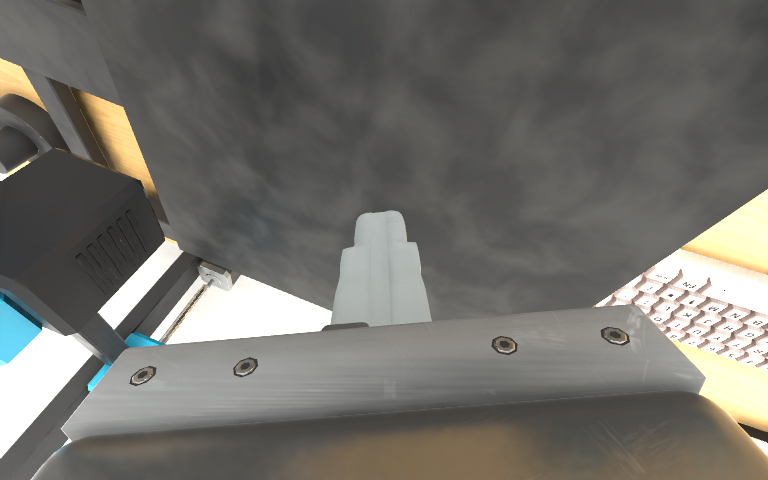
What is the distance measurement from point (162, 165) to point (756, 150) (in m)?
0.401

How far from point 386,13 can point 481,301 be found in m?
0.236

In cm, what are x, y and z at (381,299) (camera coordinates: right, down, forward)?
(-0.1, 1.7, 10.6)

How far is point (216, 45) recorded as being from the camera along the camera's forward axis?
21.7 centimetres

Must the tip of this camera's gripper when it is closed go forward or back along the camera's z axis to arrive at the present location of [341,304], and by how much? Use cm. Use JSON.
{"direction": "back", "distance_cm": 5.9}

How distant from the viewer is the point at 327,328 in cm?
9.2

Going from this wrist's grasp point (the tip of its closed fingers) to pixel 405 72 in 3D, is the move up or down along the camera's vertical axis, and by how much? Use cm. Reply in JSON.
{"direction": "up", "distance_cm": 8.5}

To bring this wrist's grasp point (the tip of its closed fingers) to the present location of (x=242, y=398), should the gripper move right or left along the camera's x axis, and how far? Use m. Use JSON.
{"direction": "left", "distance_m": 0.024}

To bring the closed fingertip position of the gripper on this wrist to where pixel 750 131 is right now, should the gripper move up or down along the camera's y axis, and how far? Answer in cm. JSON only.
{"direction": "up", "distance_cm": 4.5}

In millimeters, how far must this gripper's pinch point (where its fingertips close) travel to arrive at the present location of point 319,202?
140

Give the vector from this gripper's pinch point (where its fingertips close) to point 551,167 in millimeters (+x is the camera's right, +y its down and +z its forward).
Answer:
(97, -38, 43)

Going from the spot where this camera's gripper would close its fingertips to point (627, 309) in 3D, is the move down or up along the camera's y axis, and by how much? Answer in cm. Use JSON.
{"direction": "down", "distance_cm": 1.8}

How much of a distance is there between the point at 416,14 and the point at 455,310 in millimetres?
251

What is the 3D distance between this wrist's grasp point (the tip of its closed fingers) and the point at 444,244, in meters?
0.128

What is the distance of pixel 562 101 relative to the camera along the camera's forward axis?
0.589 ft

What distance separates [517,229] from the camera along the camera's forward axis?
24.8 centimetres

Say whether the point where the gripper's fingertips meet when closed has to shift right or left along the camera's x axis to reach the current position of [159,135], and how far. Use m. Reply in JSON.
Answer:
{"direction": "left", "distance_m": 0.180}

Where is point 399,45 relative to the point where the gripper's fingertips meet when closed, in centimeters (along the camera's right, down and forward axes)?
(0.9, -9.5, 2.0)

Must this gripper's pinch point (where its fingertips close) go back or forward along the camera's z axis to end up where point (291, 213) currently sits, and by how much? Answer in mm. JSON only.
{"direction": "forward", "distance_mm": 150}

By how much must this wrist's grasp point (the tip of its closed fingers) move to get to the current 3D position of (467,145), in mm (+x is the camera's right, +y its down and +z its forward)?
(50, -52, 50)
